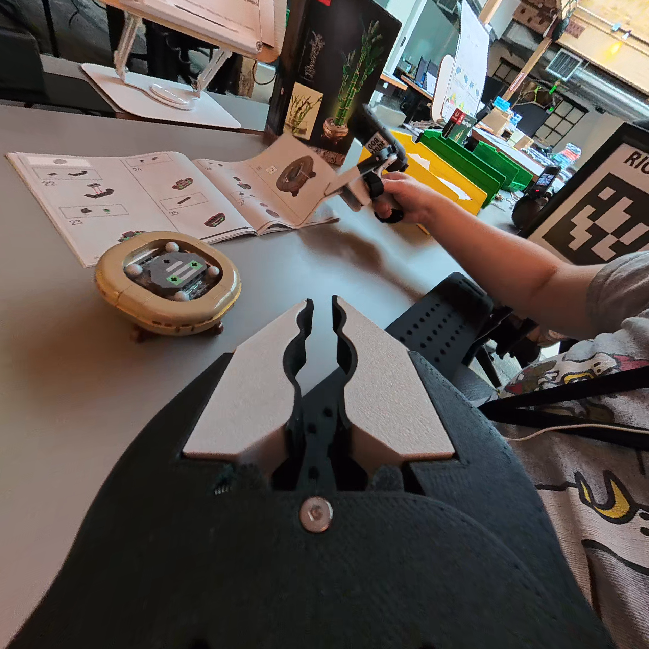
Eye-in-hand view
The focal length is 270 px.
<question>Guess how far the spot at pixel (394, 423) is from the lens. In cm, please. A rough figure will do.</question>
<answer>7 cm</answer>
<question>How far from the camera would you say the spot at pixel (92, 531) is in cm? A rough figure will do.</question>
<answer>5 cm</answer>
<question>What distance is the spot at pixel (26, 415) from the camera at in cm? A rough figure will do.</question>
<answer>17 cm</answer>
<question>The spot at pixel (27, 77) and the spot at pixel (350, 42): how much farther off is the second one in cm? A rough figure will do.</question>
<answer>14 cm</answer>
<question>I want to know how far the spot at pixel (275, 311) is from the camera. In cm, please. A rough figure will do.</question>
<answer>31 cm</answer>
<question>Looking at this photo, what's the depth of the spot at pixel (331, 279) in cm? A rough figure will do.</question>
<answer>38 cm</answer>
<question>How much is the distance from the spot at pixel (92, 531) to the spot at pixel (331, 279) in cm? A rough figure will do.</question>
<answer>35 cm</answer>
